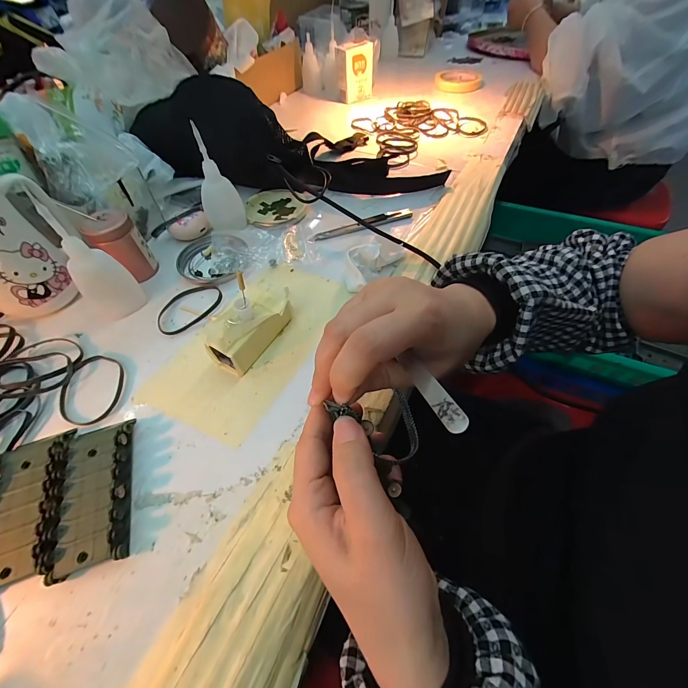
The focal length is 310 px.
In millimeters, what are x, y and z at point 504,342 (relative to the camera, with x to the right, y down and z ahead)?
(122, -1, 233)

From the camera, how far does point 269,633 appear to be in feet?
0.557

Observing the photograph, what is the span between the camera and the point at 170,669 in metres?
0.162

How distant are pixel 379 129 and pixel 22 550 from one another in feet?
2.227

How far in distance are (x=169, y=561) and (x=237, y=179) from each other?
45.3 cm

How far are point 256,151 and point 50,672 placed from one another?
18.92 inches

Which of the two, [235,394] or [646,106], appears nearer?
[235,394]

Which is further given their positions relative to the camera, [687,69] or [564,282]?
[687,69]

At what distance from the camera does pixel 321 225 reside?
39.4 centimetres

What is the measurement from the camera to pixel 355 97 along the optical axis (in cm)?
64.9

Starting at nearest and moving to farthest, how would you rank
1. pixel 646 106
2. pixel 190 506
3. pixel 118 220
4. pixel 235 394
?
1. pixel 190 506
2. pixel 235 394
3. pixel 118 220
4. pixel 646 106

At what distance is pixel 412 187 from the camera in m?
0.430

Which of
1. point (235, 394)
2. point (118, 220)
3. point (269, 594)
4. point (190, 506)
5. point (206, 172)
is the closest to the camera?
point (269, 594)

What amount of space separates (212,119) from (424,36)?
2.685 ft

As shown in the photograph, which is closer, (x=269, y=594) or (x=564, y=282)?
(x=269, y=594)

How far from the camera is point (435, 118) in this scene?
56.5cm

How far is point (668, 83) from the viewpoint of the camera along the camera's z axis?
2.158 ft

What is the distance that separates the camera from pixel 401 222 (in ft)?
1.303

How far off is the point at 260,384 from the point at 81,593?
0.544 ft

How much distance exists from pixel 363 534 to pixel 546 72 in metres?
0.946

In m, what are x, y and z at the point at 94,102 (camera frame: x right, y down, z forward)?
(-0.313, -0.304, 0.387)

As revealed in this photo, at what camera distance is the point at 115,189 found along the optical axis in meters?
0.333

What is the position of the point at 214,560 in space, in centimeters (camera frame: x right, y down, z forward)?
(-8.1, 13.6, 19.4)
